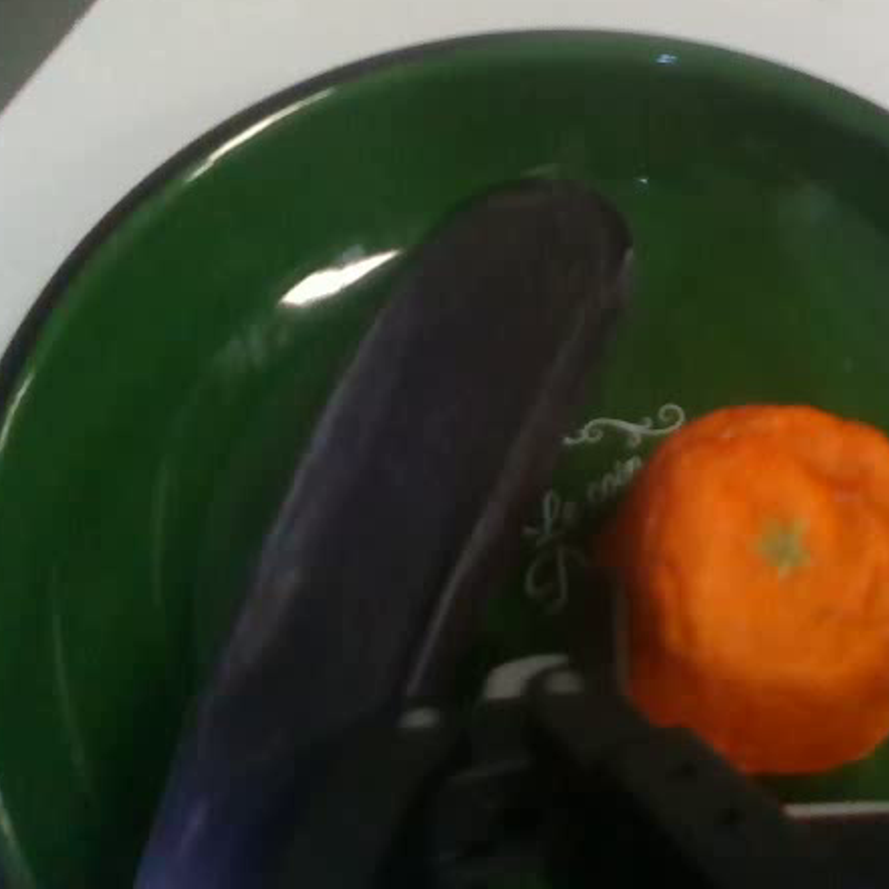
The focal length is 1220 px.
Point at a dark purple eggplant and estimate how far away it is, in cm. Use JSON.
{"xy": [426, 464], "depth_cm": 18.5}
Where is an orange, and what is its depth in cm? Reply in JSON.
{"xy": [767, 545], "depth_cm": 17.6}
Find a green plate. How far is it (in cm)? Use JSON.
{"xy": [833, 265], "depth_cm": 26.9}
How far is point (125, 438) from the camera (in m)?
0.23
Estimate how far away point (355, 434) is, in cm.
18.5
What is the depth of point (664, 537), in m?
0.18
